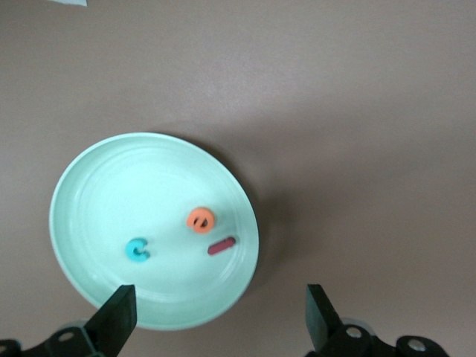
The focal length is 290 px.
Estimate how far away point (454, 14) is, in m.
0.235
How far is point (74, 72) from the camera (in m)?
0.261
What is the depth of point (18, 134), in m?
0.277
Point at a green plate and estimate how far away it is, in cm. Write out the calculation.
Pixel: (111, 193)
Edge pixels: (56, 185), (252, 275)
Size in pixels = sqrt((252 - 56)^2 + (275 - 185)^2) = 216 px
True size: about 19.7 cm
Depth = focal length * true size / size in pixels = 290 * 19.7 / 216 = 26.4 cm
